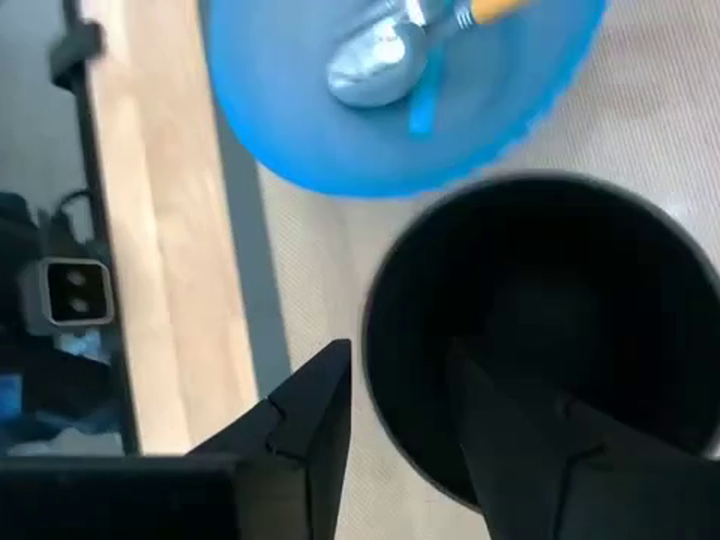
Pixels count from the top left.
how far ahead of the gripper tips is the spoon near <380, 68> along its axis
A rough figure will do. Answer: Approximately 0.17 m
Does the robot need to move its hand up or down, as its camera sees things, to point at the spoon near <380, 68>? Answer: Up
